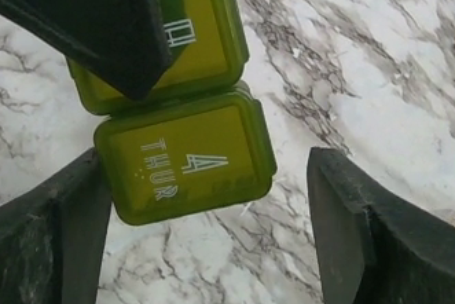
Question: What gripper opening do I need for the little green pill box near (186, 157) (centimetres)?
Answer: From the image, the width of the little green pill box near (186, 157) is estimated at 2.7 centimetres.

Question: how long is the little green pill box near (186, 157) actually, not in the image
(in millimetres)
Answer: The estimated length of the little green pill box near (186, 157) is 39 millimetres.

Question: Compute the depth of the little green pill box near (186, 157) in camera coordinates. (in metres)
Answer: The camera is separated from the little green pill box near (186, 157) by 0.128 metres.

